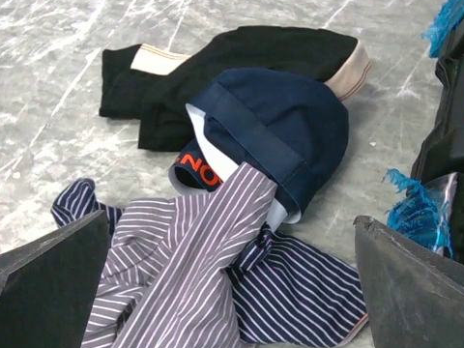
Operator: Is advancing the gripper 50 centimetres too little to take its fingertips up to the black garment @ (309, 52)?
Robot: No.
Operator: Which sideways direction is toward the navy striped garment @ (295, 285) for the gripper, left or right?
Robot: right
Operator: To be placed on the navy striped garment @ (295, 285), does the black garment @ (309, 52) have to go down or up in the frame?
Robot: down
